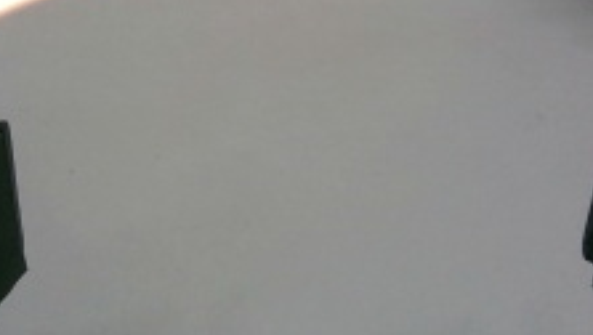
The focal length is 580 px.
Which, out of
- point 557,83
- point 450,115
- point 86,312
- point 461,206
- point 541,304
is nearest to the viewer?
point 86,312

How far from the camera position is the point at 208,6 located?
363mm

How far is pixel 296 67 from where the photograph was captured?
1.046 feet

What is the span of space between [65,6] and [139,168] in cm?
16.2

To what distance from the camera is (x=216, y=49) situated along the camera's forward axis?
32.4 centimetres

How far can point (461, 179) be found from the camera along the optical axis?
0.861ft

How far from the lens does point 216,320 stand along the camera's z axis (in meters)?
0.194

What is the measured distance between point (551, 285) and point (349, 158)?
3.69 inches

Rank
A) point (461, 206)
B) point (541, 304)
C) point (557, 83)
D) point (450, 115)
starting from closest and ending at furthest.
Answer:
point (541, 304)
point (461, 206)
point (450, 115)
point (557, 83)

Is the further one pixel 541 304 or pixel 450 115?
pixel 450 115

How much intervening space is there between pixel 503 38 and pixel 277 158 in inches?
7.70

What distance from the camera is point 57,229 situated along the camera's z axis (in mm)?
212

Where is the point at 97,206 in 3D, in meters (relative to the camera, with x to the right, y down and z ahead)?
(-0.079, 0.015, 0.224)

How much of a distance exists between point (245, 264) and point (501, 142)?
14.7cm

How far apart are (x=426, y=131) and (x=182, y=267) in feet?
0.463

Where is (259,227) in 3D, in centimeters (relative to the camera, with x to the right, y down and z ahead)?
(-1.5, 2.3, 22.7)

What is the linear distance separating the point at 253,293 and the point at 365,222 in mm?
58

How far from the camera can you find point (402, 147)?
0.902 feet

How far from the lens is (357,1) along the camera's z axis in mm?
393

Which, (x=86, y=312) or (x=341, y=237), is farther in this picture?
(x=341, y=237)

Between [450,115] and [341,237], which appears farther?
[450,115]

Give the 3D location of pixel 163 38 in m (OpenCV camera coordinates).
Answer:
(-0.078, -0.075, 0.326)

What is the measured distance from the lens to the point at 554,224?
249mm
